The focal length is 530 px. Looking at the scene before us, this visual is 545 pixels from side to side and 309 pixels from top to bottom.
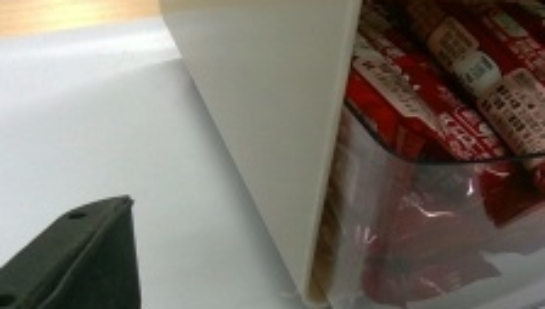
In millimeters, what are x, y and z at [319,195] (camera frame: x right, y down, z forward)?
(10, 8, 107)

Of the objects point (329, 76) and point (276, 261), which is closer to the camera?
point (329, 76)

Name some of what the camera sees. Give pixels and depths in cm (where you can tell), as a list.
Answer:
- cream panel (273, 49): 9.7 cm
- clear tray (463, 256)

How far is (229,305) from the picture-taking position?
15.3cm

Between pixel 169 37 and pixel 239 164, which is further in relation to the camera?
pixel 169 37

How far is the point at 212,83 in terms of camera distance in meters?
0.17

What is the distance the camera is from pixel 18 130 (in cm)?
20.8

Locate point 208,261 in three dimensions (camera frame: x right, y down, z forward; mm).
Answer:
(-20, 34, 165)

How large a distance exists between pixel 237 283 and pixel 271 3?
3.67 inches

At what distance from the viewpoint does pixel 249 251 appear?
6.62 inches

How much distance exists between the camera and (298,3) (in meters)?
0.08

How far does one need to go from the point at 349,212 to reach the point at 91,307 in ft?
0.14

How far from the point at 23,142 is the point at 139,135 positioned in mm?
43

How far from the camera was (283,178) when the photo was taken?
12.6 cm

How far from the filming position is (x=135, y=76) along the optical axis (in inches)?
9.33

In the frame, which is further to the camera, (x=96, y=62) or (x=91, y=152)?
(x=96, y=62)

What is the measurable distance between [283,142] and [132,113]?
0.12m

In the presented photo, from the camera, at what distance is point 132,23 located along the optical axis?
27.1 centimetres
